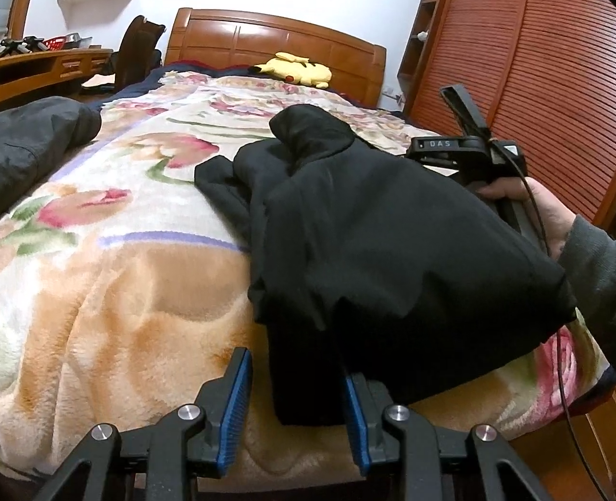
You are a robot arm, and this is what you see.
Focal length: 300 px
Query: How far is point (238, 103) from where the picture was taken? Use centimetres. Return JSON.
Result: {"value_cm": 68.6}
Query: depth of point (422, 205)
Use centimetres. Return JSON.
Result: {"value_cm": 11.2}
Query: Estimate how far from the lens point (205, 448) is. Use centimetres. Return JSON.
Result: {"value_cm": 5.8}
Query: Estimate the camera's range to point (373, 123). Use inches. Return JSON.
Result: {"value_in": 37.6}
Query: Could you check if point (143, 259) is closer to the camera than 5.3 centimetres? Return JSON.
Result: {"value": false}
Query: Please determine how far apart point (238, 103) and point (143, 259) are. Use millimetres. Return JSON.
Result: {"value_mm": 694}
